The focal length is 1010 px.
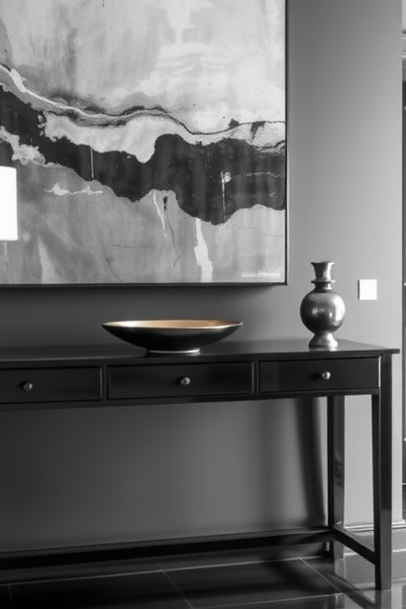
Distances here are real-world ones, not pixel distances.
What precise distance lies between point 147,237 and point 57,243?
33cm

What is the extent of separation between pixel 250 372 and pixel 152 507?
2.49 ft

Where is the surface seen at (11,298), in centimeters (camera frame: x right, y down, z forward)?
(-70, -2, 367)

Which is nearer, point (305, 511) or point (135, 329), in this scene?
point (135, 329)

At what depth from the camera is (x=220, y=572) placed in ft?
12.6

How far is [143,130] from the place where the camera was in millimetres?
3777

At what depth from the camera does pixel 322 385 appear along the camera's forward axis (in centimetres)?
352

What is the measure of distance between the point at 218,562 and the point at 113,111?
5.79ft

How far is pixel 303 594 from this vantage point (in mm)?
3611

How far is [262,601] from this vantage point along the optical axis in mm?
3535

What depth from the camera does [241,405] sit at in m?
3.93

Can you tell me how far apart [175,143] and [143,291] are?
0.57 metres

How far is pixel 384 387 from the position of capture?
11.9 ft

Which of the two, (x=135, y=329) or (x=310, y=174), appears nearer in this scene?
(x=135, y=329)

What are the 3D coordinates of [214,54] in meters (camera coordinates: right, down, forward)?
(0.04, -0.95, 3.87)

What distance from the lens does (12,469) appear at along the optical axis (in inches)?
145

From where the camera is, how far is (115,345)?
145 inches

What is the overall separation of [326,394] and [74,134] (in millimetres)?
1309

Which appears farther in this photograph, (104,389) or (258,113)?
(258,113)

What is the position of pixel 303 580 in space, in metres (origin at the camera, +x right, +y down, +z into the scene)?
(0.38, 1.04, 3.77)

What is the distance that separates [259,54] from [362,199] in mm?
705
